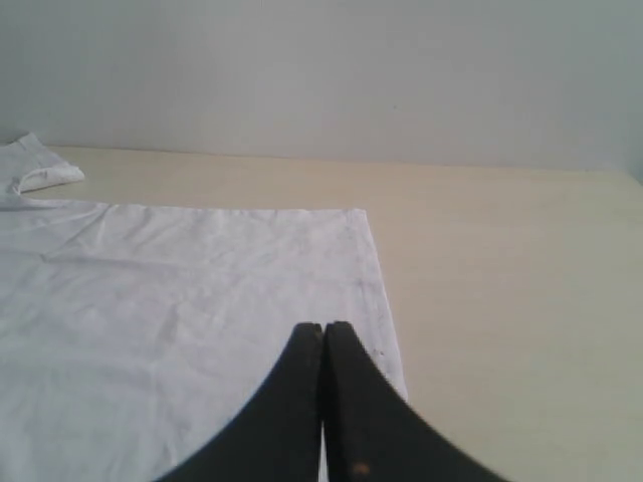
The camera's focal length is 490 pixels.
### Estimate depth: point (496, 256). Report lengths in mm.
504

### From the camera's viewpoint, is point (374, 397) closer in than point (505, 118)? Return a boolean.
true

### Is point (141, 104) or point (131, 435) the nearer one?
point (131, 435)

### How far into the scene is point (204, 440), counting from the camera? Report lengths in mm.
310

### Depth to point (152, 223), please. Report lengths in mm.
523

### Please estimate how far point (505, 118) lies from point (496, 256). Report lengths in mm.
231

